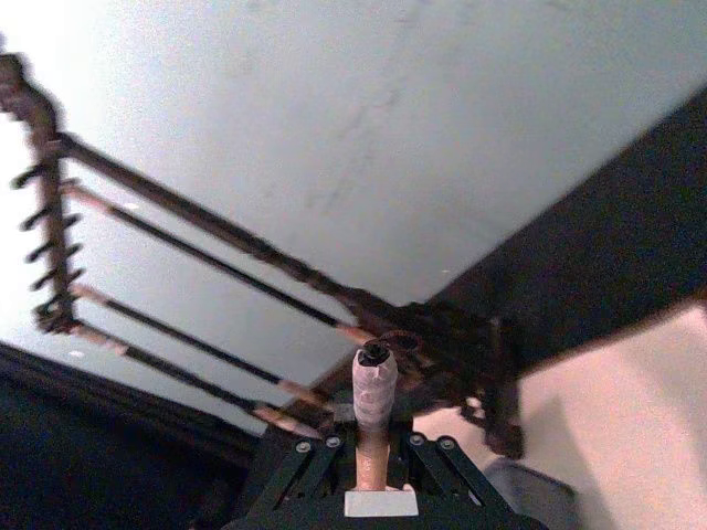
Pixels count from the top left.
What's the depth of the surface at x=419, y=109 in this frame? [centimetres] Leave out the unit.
34.5

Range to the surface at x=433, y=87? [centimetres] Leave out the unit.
32.8

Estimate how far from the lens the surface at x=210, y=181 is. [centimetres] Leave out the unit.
45.8

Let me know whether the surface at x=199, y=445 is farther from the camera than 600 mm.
yep

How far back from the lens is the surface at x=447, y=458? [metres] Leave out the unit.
0.130

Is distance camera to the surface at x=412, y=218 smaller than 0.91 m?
yep

